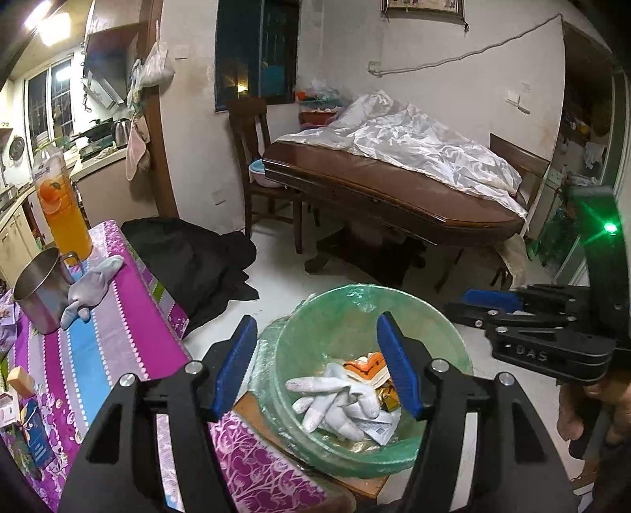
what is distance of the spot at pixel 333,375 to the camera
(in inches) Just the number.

11.8

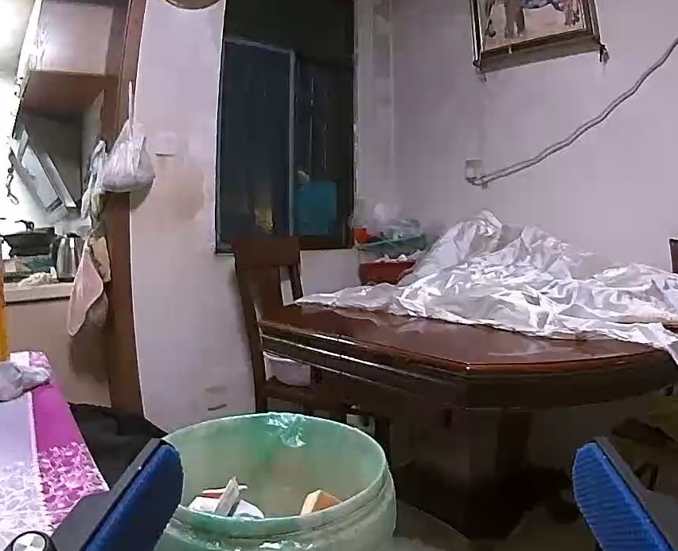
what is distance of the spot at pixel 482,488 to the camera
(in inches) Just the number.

48.8

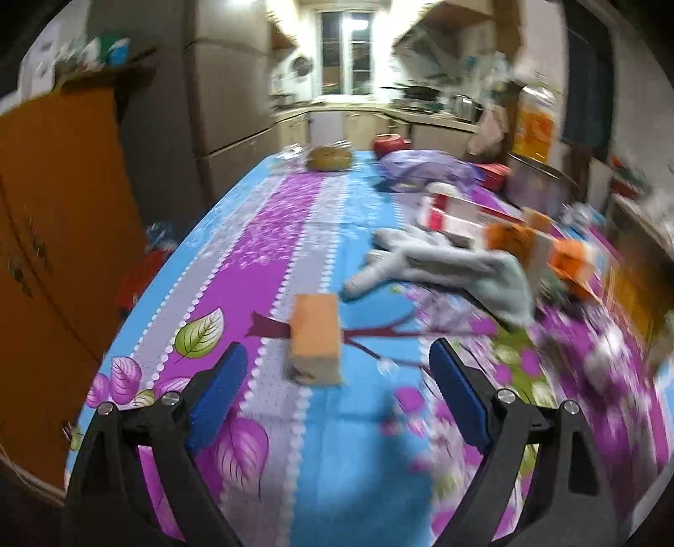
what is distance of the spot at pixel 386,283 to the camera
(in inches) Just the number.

8.6

